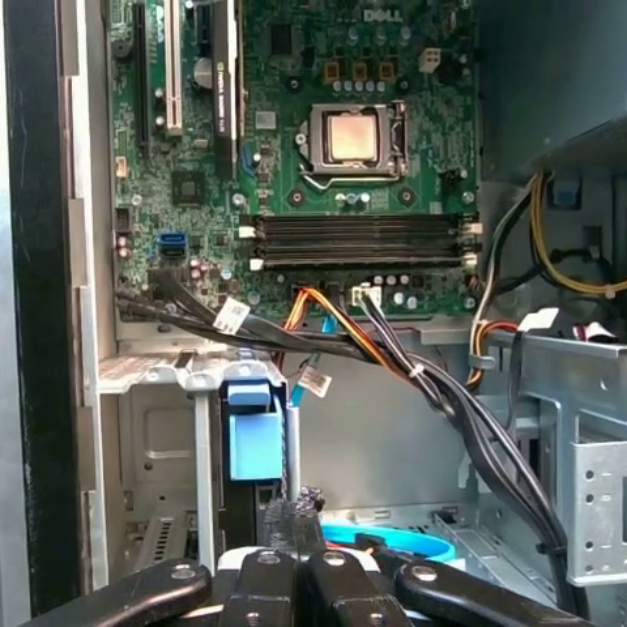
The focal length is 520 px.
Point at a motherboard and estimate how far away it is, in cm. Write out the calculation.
Pixel: (293, 143)
Edge pixels: (115, 159), (474, 159)
Size in pixels = 474 − 115 = 359 px
Physical size ≈ 24.2 cm
Distance = focal length × physical size ÷ size in pixels = 520 × 24.2 ÷ 359 = 35.1 cm
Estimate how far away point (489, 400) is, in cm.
31.6
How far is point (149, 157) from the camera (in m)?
0.34
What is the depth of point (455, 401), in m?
0.29
